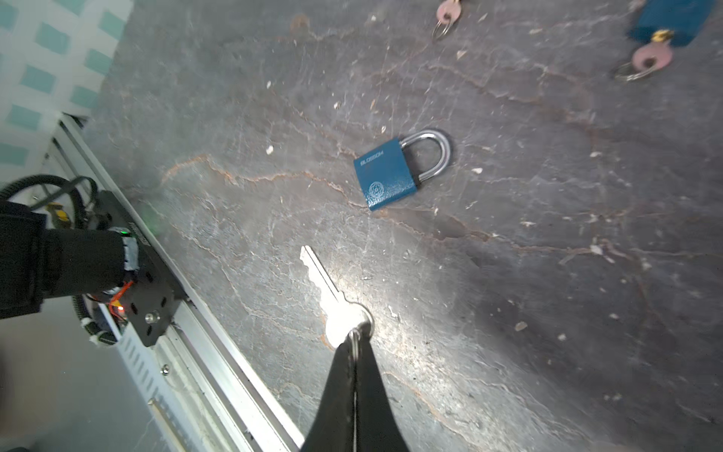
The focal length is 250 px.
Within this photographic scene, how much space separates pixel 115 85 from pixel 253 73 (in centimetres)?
26.3

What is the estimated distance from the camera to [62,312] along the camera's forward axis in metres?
0.349

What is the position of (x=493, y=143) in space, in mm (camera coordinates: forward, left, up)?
(158, -86, 43)

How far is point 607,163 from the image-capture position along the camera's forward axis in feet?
0.445

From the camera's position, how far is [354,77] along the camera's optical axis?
7.96 inches

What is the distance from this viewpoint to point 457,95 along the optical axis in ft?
0.556

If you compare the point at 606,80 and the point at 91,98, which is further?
the point at 91,98

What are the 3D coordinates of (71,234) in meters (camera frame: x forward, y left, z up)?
(0.237, 0.266, -0.016)

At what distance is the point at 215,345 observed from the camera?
0.779ft

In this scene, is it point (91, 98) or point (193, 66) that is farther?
point (91, 98)

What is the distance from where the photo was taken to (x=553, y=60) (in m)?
0.149

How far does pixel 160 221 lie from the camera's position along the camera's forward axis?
285 mm

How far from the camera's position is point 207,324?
0.244 meters

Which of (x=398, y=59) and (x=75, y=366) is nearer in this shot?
(x=398, y=59)

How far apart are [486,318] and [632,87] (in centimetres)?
14.1

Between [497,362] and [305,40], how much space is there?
0.271 m

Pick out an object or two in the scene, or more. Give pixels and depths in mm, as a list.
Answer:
- silver key (332,298): 192 mm
- large blue padlock (390,174): 168 mm

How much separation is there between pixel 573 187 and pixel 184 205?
0.332m
